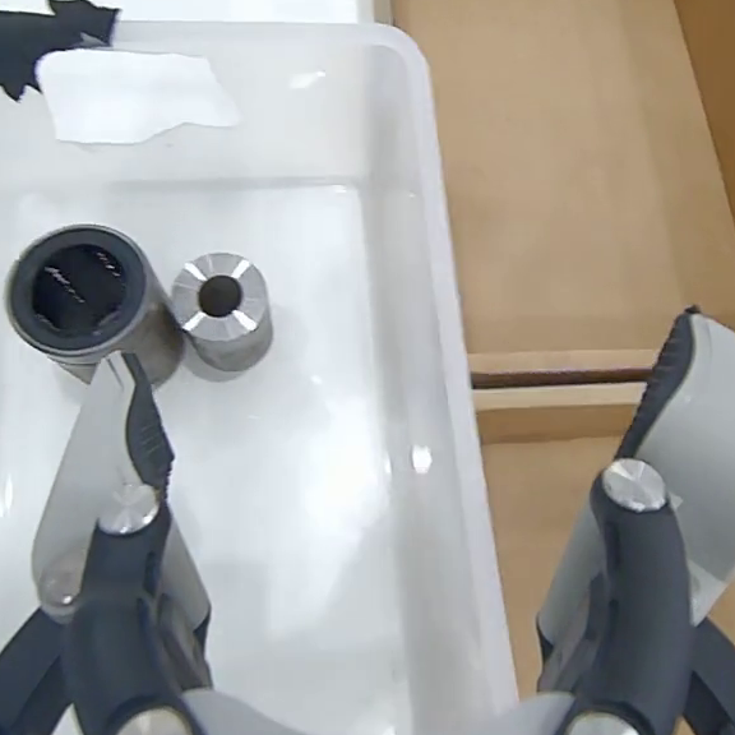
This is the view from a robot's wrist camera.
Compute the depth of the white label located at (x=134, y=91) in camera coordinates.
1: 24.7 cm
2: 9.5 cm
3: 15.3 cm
1

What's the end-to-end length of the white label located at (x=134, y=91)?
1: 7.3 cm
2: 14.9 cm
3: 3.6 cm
1

